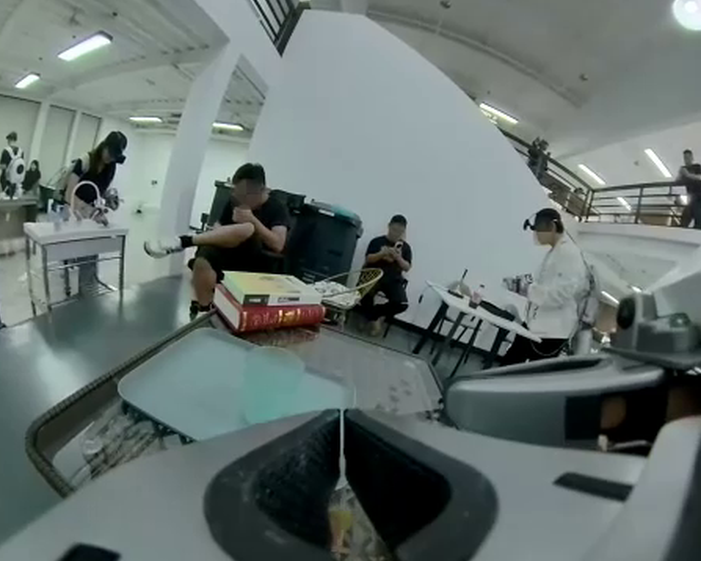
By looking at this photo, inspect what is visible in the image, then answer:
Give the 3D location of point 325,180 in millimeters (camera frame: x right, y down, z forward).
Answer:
(-277, -1147, 2618)

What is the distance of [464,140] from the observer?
7.905 ft

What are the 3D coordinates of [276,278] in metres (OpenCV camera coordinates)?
(-0.219, -0.008, 0.684)

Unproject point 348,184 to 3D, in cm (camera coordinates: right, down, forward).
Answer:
(-1.0, -109.6, 260.7)

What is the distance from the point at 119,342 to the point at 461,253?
125.97 inches

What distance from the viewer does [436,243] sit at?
8.698ft

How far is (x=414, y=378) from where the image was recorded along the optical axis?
0.573 m

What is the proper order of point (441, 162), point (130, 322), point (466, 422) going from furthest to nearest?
point (441, 162) → point (130, 322) → point (466, 422)

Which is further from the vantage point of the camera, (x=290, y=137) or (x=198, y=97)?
(x=290, y=137)

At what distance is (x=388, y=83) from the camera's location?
234.4cm

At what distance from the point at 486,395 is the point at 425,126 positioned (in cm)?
305.0

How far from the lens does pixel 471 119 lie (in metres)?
2.351

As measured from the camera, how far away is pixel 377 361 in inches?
23.81

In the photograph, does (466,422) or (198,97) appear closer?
(466,422)

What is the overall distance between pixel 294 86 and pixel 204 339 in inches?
126.87

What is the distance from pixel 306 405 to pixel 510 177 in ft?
10.503

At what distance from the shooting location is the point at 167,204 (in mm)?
1825

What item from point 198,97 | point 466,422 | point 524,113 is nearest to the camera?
point 466,422

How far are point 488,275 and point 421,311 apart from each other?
0.931 metres

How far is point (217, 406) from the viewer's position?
284 millimetres

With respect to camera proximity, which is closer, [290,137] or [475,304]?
[475,304]

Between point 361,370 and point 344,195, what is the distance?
7.901ft

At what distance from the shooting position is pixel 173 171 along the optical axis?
1.768 meters
